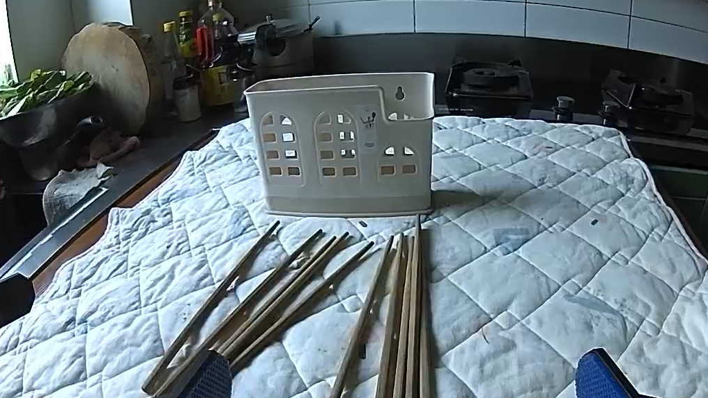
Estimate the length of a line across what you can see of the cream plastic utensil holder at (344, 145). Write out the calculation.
True span: about 18.6 cm
Opposite edges: (256, 148), (431, 143)
Apparent span = sqrt((431 - 256)^2 + (148 - 143)^2) = 175 px
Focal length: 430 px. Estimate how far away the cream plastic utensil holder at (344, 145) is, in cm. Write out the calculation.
Distance = focal length * true span / apparent span = 430 * 18.6 / 175 = 45.7 cm
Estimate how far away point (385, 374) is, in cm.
27.6
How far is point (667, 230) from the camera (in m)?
0.419
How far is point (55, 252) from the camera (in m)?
0.462
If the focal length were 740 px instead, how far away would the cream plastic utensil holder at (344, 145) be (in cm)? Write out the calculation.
Distance = focal length * true span / apparent span = 740 * 18.6 / 175 = 78.7 cm
